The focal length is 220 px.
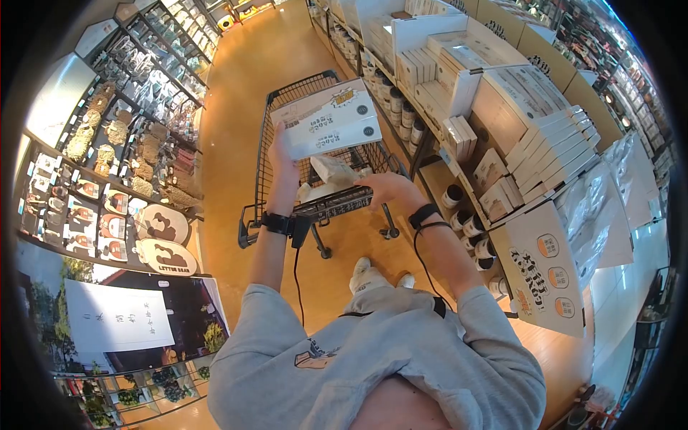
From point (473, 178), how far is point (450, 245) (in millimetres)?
546

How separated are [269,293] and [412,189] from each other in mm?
360

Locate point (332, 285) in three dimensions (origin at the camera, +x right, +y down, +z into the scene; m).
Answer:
(-0.124, 0.513, 1.625)

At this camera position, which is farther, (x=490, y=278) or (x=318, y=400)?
(x=490, y=278)

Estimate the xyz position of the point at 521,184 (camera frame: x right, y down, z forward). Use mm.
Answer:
(519, -101, 513)

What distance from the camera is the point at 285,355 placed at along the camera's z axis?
0.759 ft

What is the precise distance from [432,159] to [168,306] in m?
2.22

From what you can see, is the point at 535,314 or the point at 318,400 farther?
the point at 535,314

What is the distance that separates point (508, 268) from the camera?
649mm

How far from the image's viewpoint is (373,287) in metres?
0.69

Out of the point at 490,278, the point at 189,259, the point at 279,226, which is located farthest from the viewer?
the point at 189,259

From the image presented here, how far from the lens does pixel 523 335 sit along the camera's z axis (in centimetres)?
96.4

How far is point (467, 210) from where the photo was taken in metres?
0.95

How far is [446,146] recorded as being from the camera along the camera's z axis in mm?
803

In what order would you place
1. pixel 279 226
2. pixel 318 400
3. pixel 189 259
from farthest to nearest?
pixel 189 259, pixel 279 226, pixel 318 400

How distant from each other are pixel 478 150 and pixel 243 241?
0.86m

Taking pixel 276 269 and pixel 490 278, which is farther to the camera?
pixel 490 278

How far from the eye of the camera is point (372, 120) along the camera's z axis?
17.10 inches

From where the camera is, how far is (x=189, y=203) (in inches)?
67.42

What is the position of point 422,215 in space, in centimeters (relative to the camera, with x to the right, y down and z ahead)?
(15.1, -0.5, 44.0)

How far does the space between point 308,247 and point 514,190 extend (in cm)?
141.2

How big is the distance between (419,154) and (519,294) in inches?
33.32

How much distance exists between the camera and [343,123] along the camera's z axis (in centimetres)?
42.8
